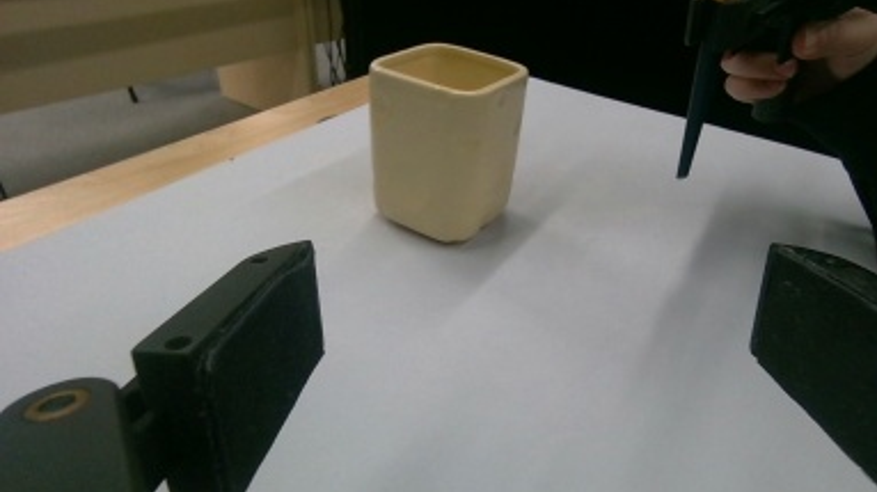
I'm about to grab the cream square cup at (x=463, y=195). How wide is it? No need to be exact. Answer in a sentence. The cream square cup at (x=463, y=195) measures 96 mm across.
